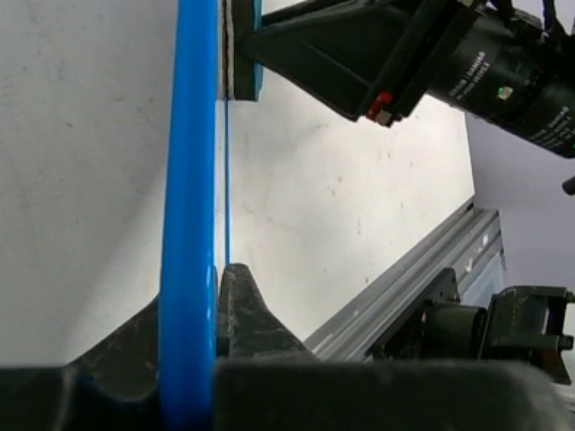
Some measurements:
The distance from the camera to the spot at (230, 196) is 38.3 cm.
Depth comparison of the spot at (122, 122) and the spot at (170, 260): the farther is the spot at (122, 122).
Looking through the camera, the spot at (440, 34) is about 29.6 cm away.
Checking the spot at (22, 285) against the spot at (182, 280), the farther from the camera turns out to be the spot at (22, 285).
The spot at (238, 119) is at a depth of 39.2 cm.
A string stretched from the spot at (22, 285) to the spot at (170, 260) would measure 22.6 cm.
